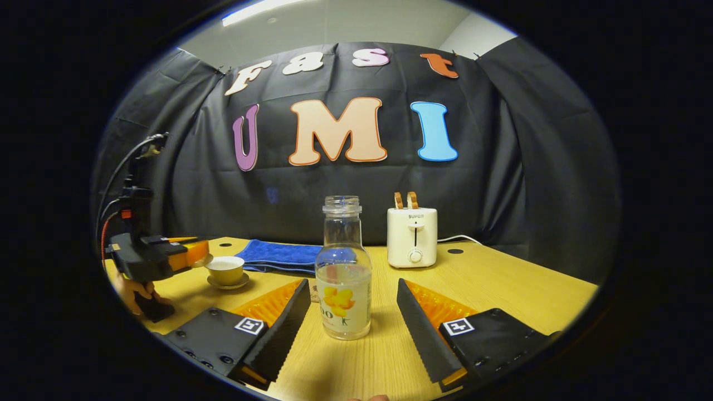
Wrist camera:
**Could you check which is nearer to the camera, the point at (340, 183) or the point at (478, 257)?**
The point at (478, 257).

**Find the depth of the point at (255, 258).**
379 mm.

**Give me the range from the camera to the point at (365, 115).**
577 mm.

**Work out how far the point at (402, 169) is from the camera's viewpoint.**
591 mm.

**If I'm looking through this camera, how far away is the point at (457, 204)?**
585 mm.

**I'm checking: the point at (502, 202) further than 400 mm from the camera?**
Yes.

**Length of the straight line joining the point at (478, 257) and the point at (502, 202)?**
338 mm.

